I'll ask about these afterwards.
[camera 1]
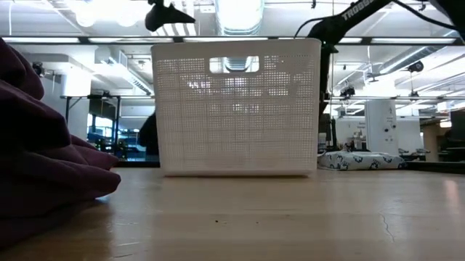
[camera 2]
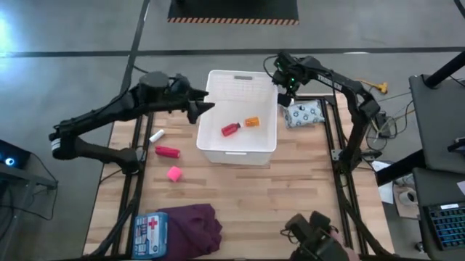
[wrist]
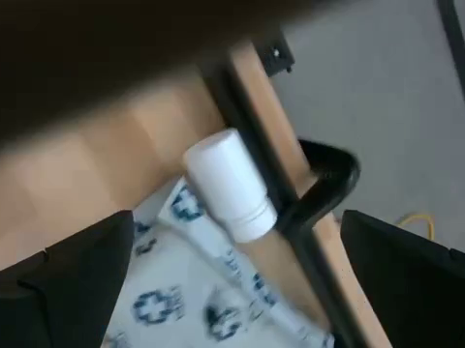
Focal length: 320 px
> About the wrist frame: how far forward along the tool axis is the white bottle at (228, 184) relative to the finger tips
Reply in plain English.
70 millimetres from the fingertips.
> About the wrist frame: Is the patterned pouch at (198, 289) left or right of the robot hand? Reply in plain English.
Confirmed: left.
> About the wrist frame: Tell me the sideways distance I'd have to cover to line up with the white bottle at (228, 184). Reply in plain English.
It's 4 millimetres left.
